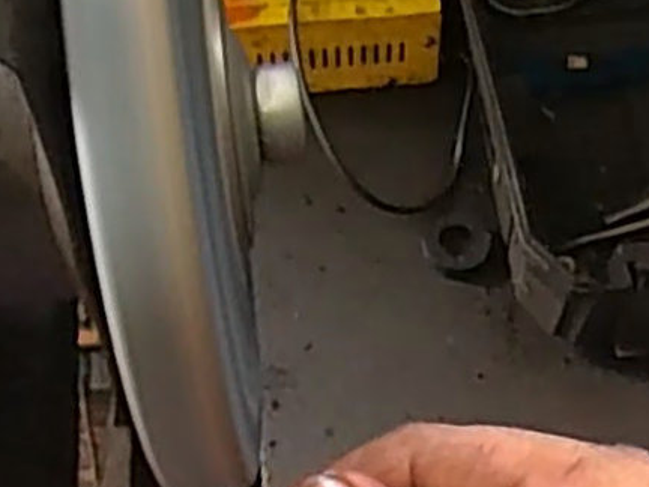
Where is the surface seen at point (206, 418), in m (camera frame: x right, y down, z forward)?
(-0.018, 0.026, 0.169)

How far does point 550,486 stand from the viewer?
7.83 inches

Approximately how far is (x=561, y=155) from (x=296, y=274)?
0.185m

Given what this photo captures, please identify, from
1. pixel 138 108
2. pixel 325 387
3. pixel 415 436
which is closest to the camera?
pixel 138 108

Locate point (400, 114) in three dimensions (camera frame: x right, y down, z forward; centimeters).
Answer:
(4.9, -8.2, 69.7)

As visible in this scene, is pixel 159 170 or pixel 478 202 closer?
pixel 159 170

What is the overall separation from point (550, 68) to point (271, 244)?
0.206m

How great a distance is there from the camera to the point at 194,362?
160 millimetres

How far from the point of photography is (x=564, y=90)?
2.226 ft

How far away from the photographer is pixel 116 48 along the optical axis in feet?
0.481

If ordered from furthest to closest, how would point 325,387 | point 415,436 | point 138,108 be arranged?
1. point 325,387
2. point 415,436
3. point 138,108

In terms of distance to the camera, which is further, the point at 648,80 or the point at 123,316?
the point at 648,80

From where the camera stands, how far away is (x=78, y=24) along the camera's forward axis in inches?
5.78

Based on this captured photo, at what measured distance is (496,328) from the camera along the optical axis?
623 millimetres

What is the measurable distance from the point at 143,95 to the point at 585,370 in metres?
0.495

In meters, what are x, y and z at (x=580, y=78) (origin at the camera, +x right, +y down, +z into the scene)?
(0.162, -0.104, 0.680)

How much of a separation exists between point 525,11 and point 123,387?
21.85 inches

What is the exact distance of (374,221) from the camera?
0.659m

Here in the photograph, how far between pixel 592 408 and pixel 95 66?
1.628ft

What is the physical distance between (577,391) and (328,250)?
0.547 feet

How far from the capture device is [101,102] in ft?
0.483

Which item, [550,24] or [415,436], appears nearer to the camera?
[415,436]

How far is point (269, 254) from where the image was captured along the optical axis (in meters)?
0.657
